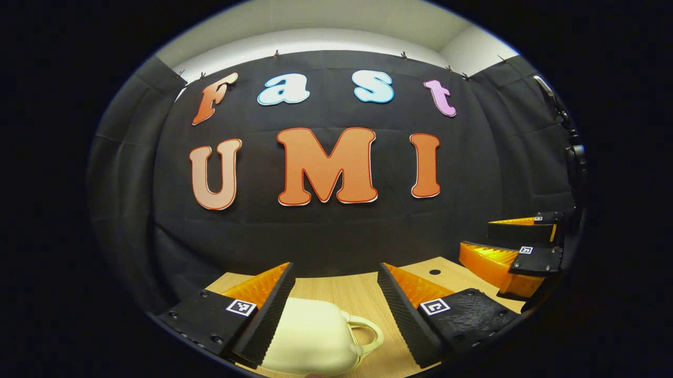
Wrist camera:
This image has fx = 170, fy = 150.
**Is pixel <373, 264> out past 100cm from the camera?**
no

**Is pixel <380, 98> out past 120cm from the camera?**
no

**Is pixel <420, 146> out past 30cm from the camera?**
yes

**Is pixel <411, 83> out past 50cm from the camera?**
yes

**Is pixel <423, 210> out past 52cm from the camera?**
yes

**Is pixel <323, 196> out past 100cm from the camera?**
no

